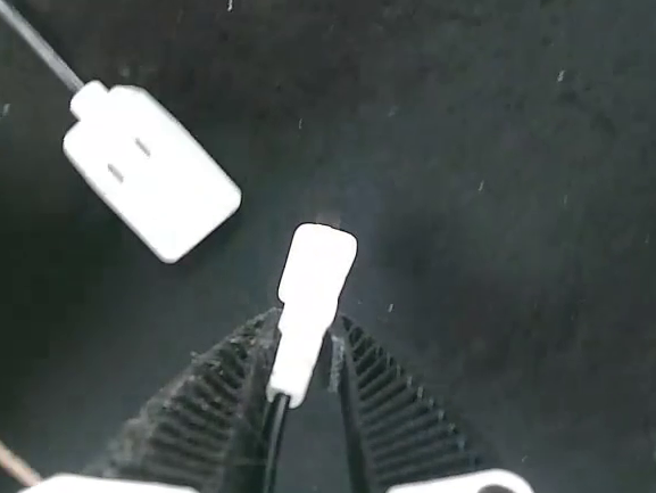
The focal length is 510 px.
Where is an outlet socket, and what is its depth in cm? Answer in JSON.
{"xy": [152, 186], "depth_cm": 15.5}
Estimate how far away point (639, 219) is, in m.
0.181
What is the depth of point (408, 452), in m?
0.087
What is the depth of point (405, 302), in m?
0.187
